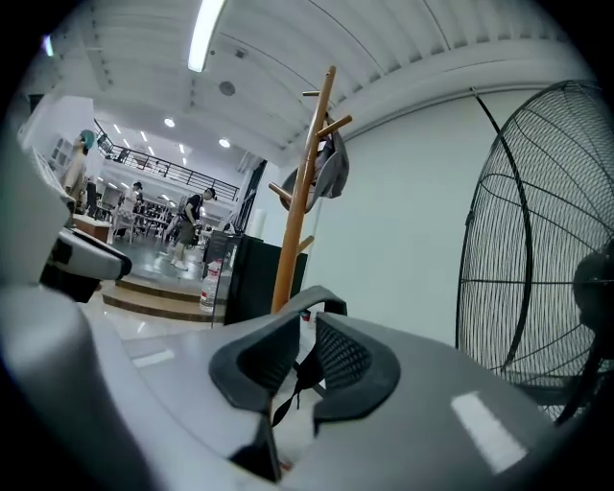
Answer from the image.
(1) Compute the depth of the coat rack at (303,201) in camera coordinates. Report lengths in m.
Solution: 0.29
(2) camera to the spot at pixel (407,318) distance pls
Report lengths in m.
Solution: 0.73
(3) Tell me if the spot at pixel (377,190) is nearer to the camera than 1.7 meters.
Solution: Yep.
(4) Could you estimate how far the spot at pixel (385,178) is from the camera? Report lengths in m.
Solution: 1.10
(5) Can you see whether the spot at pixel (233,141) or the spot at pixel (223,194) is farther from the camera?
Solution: spot at pixel (223,194)
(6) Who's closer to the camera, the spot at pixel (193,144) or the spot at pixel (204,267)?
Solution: spot at pixel (204,267)
